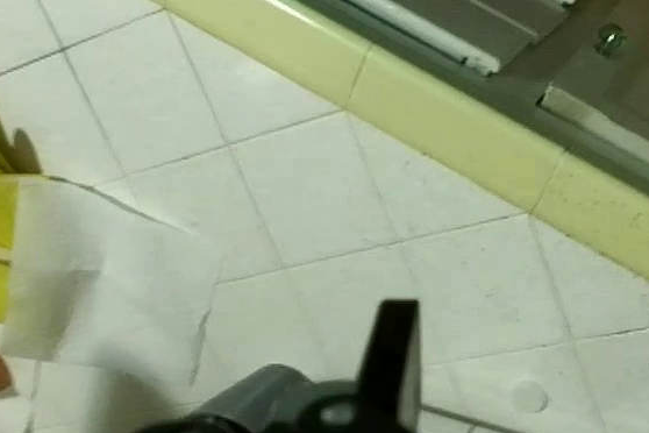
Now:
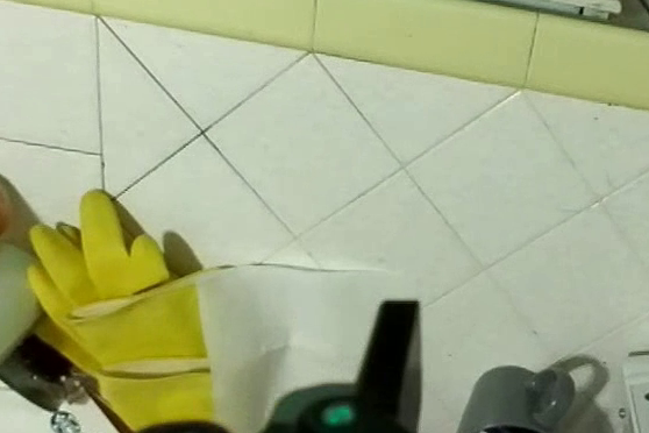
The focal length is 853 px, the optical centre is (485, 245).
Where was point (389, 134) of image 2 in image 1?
[221, 109]
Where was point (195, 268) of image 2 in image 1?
[33, 170]
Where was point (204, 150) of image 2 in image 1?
[61, 66]
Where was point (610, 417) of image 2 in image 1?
out of view
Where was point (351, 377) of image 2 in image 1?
[147, 322]
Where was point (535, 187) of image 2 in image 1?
[342, 208]
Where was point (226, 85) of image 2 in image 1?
[90, 14]
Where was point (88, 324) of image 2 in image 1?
out of view
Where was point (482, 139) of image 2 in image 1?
[303, 144]
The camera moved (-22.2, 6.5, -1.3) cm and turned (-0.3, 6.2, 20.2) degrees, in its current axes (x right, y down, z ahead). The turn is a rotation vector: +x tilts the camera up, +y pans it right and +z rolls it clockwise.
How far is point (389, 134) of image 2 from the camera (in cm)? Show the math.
In image 1: (221, 109)
Lens distortion: small
Without the rotation = (221, 109) rotated by (0.3, -6.2, -20.2) degrees = (84, 219)
Disparity in x = 84 - 389 = -305 px
Pixels from centre = 84 - 485 = -401 px
Depth = (focal length * move right - pixels from centre * move ahead) / disparity = (853 * (-22.2) - (-401) * (-1.3)) / (-305) = (-18936.6 - 521.3) / (-305) = -19457.9 / (-305) = 63.8 cm
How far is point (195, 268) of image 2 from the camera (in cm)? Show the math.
In image 1: (33, 170)
Lens distortion: small
Without the rotation = (33, 170) rotated by (0.3, -6.2, -20.2) degrees = (-90, 349)
Disparity in x = -90 - 195 = -285 px
Pixels from centre = -90 - 485 = -575 px
Depth = (focal length * move right - pixels from centre * move ahead) / disparity = (853 * (-22.2) - (-575) * (-1.3)) / (-285) = (-18936.6 - 747.5) / (-285) = -19684.1 / (-285) = 69.1 cm
